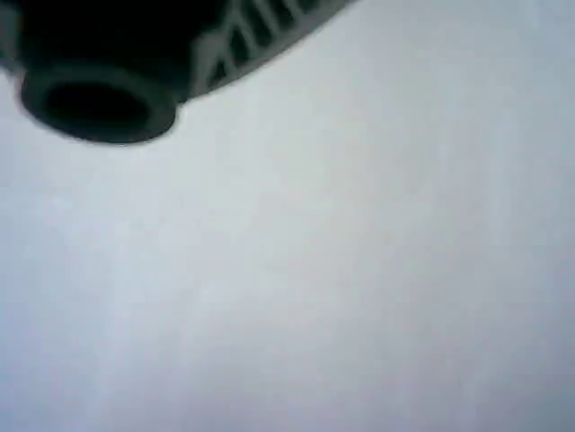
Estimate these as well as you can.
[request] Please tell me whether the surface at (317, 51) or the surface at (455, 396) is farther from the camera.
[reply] Farther: the surface at (455, 396)
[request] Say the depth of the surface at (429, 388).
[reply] The surface at (429, 388) sits about 0.249 metres away.
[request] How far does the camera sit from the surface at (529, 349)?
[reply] Depth: 0.239 metres.
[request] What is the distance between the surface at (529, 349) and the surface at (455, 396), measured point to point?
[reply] Straight line: 0.052 metres.
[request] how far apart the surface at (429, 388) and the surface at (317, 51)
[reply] About 0.205 metres, straight-line.
